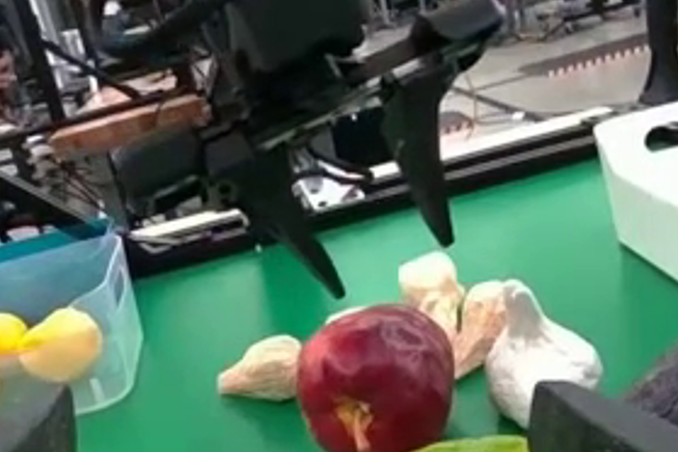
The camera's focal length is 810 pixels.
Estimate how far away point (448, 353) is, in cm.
39.9
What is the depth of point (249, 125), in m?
0.356
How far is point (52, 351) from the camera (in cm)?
56.4
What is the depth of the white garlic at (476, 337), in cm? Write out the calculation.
True size ≈ 5.5 cm
Endpoints: (468, 373), (491, 281)
Size in the image = √((491 − 468)² + (373 − 281)²) = 95 px
Distance = focal length × true size / size in the image = 810 × 5.5 / 95 = 46.9 cm
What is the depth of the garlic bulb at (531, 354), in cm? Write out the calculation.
True size ≈ 4.8 cm
Endpoints: (494, 397), (558, 324)
Size in the image = √((558 − 494)² + (397 − 324)²) = 97 px
Distance = focal length × true size / size in the image = 810 × 4.8 / 97 = 40.1 cm
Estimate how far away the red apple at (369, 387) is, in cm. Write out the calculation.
True size ≈ 7.7 cm
Endpoints: (301, 410), (451, 360)
Size in the image = √((451 − 301)² + (410 − 360)²) = 158 px
Distance = focal length × true size / size in the image = 810 × 7.7 / 158 = 39.5 cm
